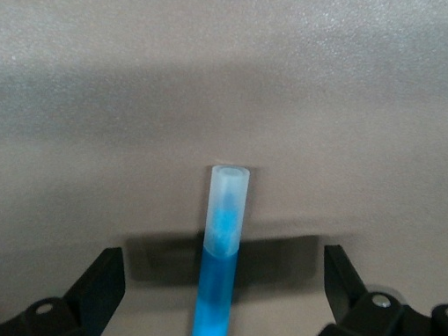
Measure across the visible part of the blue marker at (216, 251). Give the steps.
Real size ≈ 1.4 cm
Endpoints: (202, 250), (236, 254)
Apparent size = √((236 - 202)² + (254 - 250)²) = 34 px
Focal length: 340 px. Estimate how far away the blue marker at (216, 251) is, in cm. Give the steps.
Depth = focal length · real size / apparent size = 340 · 1.4 / 34 = 14.0 cm
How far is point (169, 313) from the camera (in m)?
0.16
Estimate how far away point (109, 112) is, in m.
0.14
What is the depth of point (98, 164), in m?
0.14
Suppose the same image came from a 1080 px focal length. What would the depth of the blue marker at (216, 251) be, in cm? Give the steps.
Depth = focal length · real size / apparent size = 1080 · 1.4 / 34 = 44.5 cm
